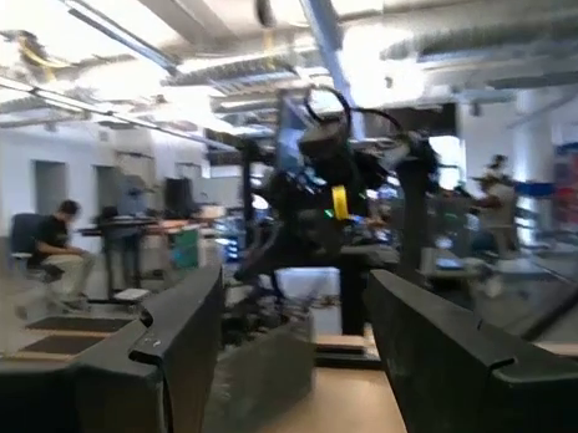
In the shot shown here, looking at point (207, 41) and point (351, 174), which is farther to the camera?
point (207, 41)

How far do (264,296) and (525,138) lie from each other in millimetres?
5292

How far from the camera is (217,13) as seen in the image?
3889mm

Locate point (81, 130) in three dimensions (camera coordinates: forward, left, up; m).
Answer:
(4.897, 2.598, 1.083)

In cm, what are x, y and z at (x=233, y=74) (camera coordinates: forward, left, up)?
(439.4, 61.3, 156.1)

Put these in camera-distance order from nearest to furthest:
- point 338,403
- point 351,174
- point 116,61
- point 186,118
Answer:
1. point 351,174
2. point 338,403
3. point 116,61
4. point 186,118

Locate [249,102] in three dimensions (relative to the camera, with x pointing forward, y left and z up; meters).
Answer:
(5.148, 0.510, 1.457)

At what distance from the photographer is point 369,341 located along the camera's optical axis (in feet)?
2.771

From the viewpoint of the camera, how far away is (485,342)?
0.222ft

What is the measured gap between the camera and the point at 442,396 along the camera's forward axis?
0.072 m

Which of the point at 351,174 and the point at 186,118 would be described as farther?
the point at 186,118

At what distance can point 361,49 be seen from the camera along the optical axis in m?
4.193

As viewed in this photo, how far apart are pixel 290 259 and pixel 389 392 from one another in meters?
0.324

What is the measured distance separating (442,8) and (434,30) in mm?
205

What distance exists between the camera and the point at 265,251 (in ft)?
1.594

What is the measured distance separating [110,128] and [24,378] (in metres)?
5.617

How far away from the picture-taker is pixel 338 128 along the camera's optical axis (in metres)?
0.498

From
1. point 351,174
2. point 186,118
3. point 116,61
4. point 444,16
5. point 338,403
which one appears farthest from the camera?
point 186,118

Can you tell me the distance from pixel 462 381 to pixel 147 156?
5.498m

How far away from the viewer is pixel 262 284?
0.698m

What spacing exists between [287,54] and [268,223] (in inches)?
162.26

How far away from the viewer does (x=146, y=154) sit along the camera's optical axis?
5182 mm

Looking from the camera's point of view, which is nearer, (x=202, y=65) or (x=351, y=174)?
(x=351, y=174)
